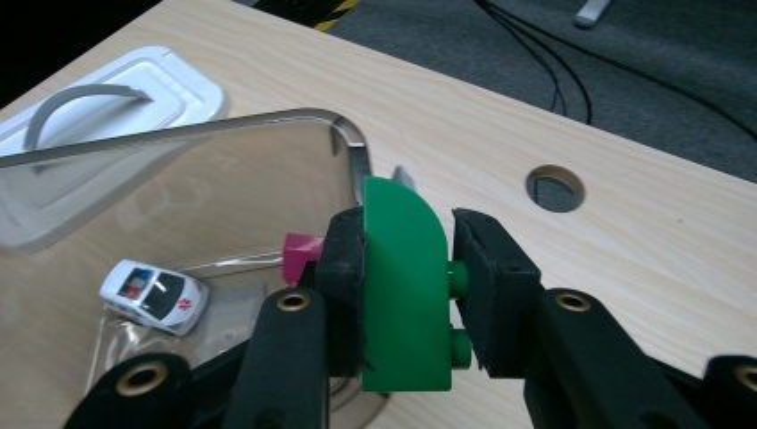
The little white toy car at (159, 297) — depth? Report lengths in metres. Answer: approximately 0.262 metres
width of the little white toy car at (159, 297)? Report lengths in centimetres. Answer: approximately 3.9 centimetres
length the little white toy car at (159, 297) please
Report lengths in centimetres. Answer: approximately 6.5 centimetres
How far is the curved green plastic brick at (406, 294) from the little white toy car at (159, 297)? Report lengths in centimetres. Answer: approximately 23.7 centimetres
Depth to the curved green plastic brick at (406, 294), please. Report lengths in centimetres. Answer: approximately 8.7 centimetres
